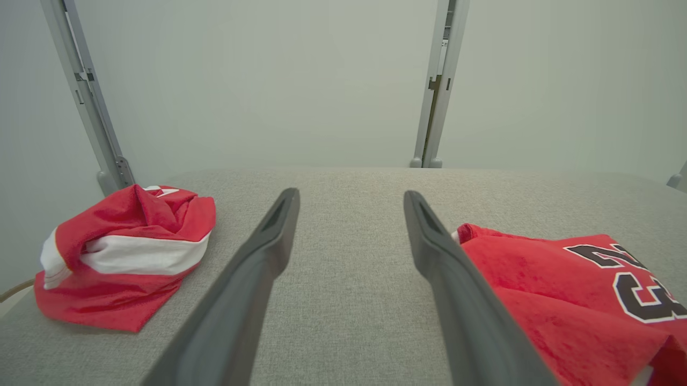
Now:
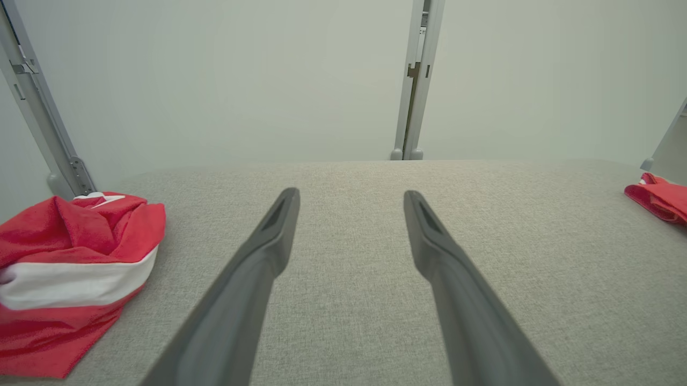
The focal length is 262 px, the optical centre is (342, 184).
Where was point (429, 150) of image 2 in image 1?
[447, 159]
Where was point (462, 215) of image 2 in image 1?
[477, 219]
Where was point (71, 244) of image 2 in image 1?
[146, 224]
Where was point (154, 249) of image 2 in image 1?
[209, 233]
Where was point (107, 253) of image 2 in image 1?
[175, 232]
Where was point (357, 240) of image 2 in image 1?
[379, 235]
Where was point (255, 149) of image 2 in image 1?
[282, 155]
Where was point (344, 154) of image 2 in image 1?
[365, 162]
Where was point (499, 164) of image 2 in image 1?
[516, 174]
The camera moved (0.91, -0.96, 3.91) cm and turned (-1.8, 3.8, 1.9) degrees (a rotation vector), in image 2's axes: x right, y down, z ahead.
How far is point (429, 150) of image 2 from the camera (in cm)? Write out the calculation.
In image 1: (447, 159)
Lens distortion: small
Corrected for the turn = (447, 159) rotated by (1.8, -3.8, -1.9) degrees = (427, 148)
Disparity in x = 427 - 429 = -2 px, too small to triangulate
Depth by eye: about 89.2 cm
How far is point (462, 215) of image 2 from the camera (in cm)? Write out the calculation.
In image 1: (477, 219)
Lens distortion: small
Corrected for the turn = (477, 219) rotated by (1.8, -3.8, -1.9) degrees = (456, 206)
Disparity in y = 206 - 215 = -9 px, too small to triangulate
Depth by eye: about 32.8 cm
